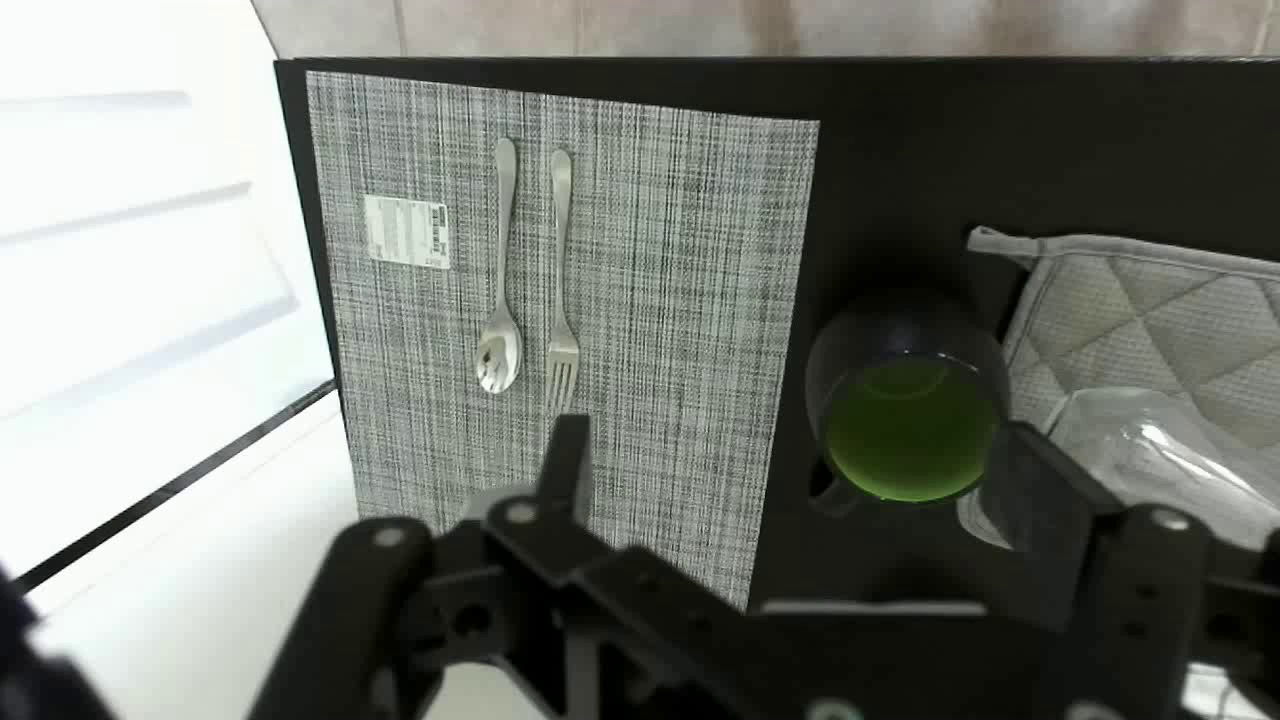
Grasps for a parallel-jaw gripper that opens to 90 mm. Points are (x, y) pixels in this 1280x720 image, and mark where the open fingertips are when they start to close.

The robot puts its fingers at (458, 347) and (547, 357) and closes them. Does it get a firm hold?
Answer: Yes

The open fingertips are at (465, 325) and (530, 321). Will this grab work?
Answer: No

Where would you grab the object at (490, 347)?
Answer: [[468, 353], [537, 354]]

